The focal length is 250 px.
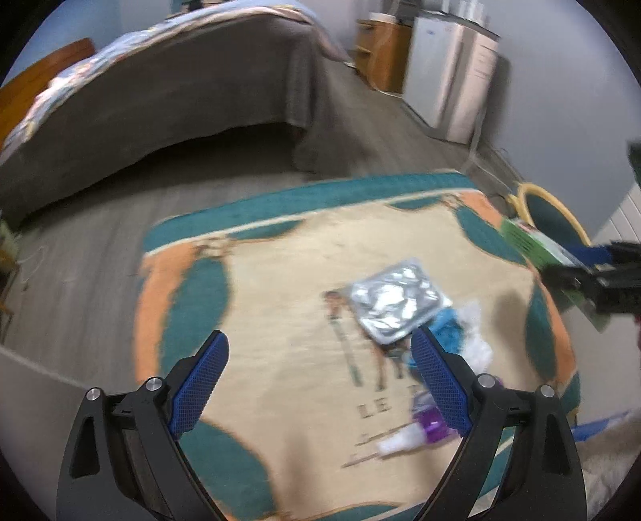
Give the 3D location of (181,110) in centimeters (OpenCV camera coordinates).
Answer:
(-40.3, -44.5, 52.6)

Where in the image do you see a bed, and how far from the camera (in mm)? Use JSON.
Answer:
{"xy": [168, 80], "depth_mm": 444}

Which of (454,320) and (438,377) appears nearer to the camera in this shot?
(438,377)

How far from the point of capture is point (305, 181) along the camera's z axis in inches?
27.00

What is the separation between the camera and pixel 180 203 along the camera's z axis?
24.87 inches

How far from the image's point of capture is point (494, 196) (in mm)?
719

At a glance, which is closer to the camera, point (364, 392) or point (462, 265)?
point (364, 392)

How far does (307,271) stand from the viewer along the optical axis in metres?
0.255

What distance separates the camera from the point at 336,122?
920 mm

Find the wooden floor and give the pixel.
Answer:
(72,289)

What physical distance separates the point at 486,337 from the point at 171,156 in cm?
107.3

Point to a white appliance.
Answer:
(453, 68)

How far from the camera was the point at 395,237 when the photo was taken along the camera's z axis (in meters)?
0.281

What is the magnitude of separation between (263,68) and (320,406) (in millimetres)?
698

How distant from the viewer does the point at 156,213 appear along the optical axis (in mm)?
611

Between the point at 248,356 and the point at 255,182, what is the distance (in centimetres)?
58.8

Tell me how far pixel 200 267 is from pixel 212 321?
65 mm

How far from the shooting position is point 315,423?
0.576 ft

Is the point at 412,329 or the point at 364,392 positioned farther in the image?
the point at 412,329

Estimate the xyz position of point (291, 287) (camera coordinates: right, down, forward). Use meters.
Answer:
(-0.029, 0.023, 0.246)
